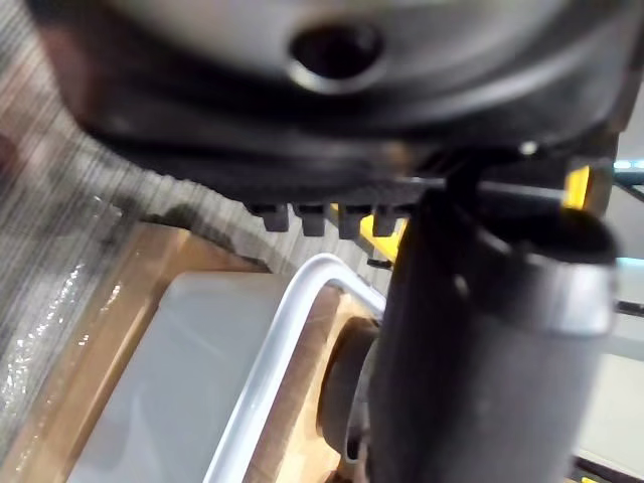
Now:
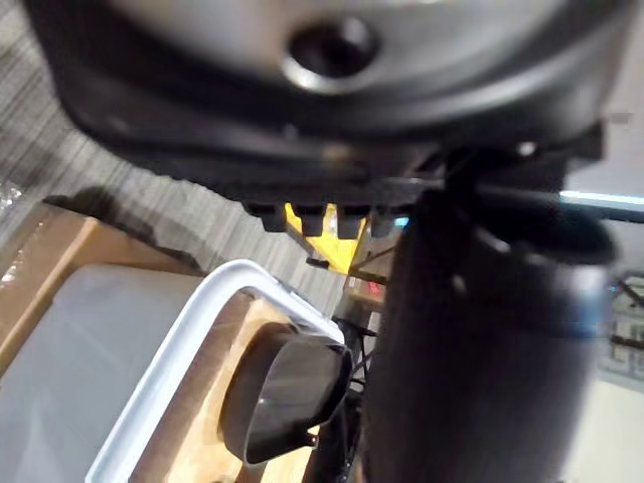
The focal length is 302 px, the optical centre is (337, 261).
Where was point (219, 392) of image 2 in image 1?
[318, 384]
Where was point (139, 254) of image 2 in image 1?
[225, 260]
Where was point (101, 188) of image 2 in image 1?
[185, 205]
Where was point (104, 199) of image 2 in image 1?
[188, 215]
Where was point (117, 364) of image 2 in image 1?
[225, 358]
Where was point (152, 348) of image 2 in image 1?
[256, 341]
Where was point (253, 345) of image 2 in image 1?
[341, 339]
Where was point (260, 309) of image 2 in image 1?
[349, 303]
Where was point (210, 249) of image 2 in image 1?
[279, 254]
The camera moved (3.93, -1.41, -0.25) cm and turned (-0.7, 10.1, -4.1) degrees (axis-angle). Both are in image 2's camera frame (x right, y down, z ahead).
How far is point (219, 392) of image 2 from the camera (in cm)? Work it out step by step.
In image 1: (318, 384)
Lens distortion: small
With the camera's turn undone = (318, 384) rotated by (0.7, -10.1, 4.1) degrees = (255, 380)
Disparity in x = 255 − 219 = 36 px
Pixels from centre = 255 − 337 = -82 px
Depth = (focal length × move right − pixels from centre × move ahead) ÷ disparity = (302 × 3.93 − (-82) × (-0.25)) ÷ 36 = (1186.86 − 20.5) ÷ 36 = 1166.36 ÷ 36 = 32.4 cm
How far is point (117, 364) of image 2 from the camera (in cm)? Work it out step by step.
In image 1: (225, 358)
Lens distortion: small
With the camera's turn undone = (225, 358) rotated by (0.7, -10.1, 4.1) degrees = (153, 351)
Disparity in x = 153 − 117 = 36 px
Pixels from centre = 153 − 337 = -184 px
Depth = (focal length × move right − pixels from centre × move ahead) ÷ disparity = (302 × 3.93 − (-184) × (-0.25)) ÷ 36 = (1186.86 − 46) ÷ 36 = 1140.86 ÷ 36 = 31.7 cm
